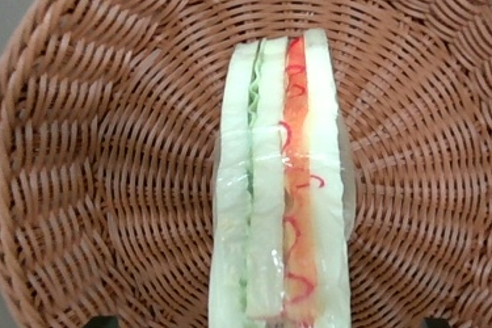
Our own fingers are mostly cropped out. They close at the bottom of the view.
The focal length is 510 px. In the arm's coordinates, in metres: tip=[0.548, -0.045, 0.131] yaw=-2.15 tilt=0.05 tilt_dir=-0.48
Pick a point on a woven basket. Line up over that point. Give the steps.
Woven basket: at (470, 106)
Going straight down, the gripper lands at: (275, 316)
Error right in the picture ≈ 0.098 m
Error up in the picture ≈ 0.069 m
Picture right, in the arm's axes = (cos(yaw), sin(yaw)) = (cos(-2.15), sin(-2.15)) = (-0.547, -0.837)
Picture up, in the arm's axes = (-sin(yaw), cos(yaw)) = (0.837, -0.547)
Move = error right × picture right + error up × picture up = 0.098 × (-0.547, -0.837) + 0.069 × (0.837, -0.547) = (0.004, -0.120) m
Target = tip + move = (0.548, -0.045) + (0.004, -0.120) = (0.552, -0.165) m
Length of the move = √(0.004² + (-0.120)²) = 0.120 m
Lined up already (within 0.02 m)? 0.120 ≥ 0.02, so no
